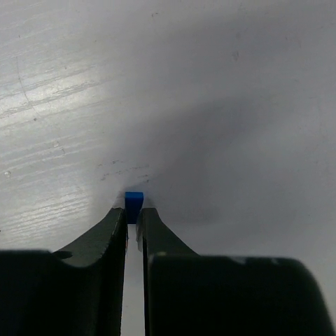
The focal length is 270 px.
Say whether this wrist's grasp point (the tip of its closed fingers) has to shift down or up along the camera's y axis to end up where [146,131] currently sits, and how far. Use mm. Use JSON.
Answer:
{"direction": "up", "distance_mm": 38}

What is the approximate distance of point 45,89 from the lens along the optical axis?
129mm

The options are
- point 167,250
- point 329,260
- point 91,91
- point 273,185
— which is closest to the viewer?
point 167,250

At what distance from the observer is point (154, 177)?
0.15 meters

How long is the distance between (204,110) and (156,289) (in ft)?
0.39

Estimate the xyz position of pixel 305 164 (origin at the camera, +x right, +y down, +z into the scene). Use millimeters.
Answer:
(76, -2, 158)

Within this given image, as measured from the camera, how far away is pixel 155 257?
0.03 m

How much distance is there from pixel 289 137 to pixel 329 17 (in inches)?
2.33

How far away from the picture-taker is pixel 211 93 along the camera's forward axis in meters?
0.14

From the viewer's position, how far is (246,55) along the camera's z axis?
0.14 meters

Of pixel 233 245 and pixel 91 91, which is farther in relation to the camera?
pixel 233 245

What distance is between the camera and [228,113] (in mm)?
144

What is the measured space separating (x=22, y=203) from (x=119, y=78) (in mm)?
85

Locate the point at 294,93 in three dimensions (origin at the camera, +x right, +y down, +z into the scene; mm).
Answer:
(65, -38, 145)

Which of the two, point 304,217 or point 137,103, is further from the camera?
point 304,217

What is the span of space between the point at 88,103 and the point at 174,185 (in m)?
0.06

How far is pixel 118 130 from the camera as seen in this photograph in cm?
13.9

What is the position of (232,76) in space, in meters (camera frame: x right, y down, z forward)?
(0.032, -0.046, 0.139)

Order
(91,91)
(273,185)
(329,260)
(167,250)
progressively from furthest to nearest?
(329,260) > (273,185) > (91,91) > (167,250)

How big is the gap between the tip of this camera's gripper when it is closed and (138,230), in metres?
0.05

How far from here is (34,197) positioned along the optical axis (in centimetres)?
14.4

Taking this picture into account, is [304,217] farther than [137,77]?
Yes

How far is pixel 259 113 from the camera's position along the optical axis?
0.478ft

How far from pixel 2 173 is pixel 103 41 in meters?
0.09

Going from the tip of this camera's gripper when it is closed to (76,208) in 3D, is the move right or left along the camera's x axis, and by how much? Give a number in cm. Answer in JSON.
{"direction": "left", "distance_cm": 3.3}

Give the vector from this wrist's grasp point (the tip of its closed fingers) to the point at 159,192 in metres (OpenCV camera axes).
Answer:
(0.013, -0.005, 0.004)

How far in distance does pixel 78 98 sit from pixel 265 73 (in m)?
0.09
